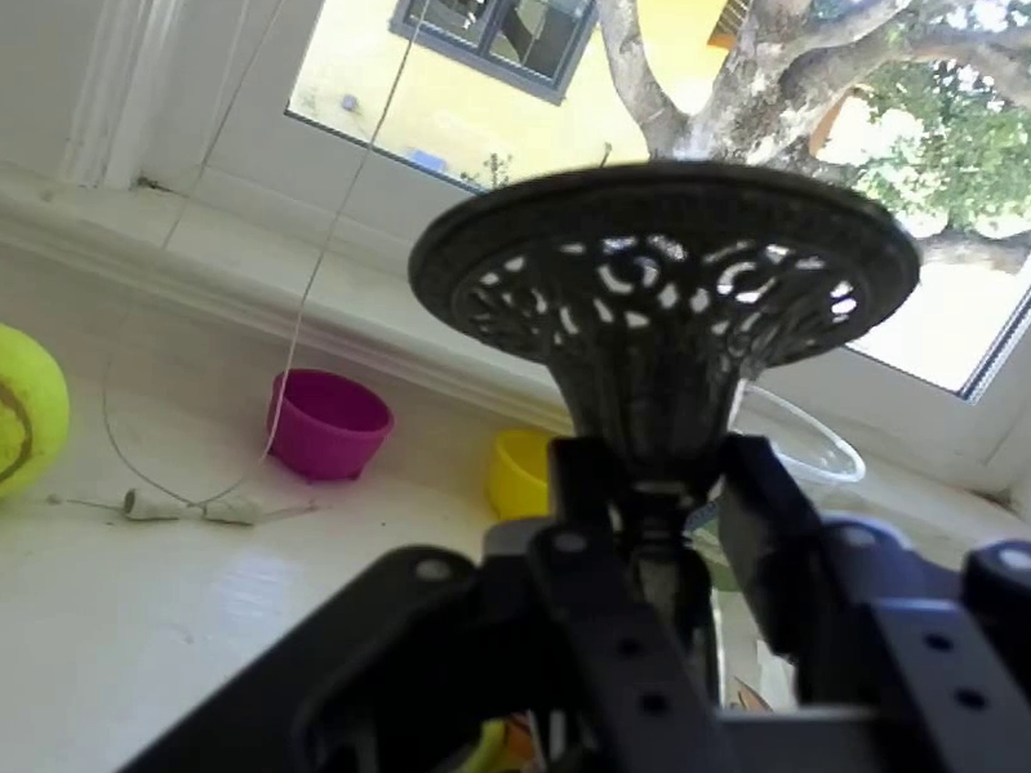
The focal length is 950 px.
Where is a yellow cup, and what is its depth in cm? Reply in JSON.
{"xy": [521, 476], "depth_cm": 47.7}
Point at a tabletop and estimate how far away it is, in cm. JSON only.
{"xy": [10, 651], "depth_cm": 28.4}
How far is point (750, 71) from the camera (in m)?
0.565
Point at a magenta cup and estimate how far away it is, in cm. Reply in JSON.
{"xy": [329, 425], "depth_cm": 47.5}
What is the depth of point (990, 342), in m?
0.640
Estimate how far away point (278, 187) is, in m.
0.539
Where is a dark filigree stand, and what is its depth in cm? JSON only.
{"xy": [657, 380], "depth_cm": 14.8}
